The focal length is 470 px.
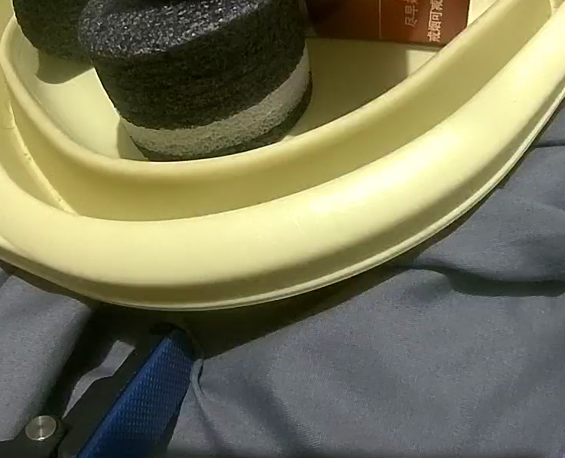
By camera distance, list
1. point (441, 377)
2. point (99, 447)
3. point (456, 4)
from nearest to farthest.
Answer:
point (99, 447), point (441, 377), point (456, 4)

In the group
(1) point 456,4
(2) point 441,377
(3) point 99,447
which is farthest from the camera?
(1) point 456,4

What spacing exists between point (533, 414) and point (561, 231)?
0.156 ft

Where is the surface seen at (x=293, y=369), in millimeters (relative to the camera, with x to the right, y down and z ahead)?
(2, 35, 115)

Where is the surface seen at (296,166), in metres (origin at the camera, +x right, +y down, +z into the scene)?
(0.003, -0.015, 0.114)

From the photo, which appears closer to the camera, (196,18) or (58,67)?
(196,18)

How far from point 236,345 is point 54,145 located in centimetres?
8.2

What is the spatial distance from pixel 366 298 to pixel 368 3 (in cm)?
10.5

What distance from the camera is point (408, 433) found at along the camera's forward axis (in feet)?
0.34

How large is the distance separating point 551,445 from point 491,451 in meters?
0.02

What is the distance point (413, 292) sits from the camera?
0.12 meters

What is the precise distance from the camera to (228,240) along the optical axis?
0.09 m

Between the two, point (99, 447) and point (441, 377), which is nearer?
point (99, 447)

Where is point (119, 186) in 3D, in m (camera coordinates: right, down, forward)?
(-0.044, -0.010, 0.123)

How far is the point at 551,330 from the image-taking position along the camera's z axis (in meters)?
0.11

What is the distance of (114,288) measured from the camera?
0.10m

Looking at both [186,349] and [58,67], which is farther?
[58,67]

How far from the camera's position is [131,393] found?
95mm

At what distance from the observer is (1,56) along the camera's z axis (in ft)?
0.56

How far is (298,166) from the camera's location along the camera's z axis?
114mm

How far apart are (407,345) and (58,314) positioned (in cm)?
9.2

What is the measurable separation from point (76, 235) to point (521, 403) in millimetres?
114

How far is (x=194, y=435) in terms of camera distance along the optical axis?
112 millimetres
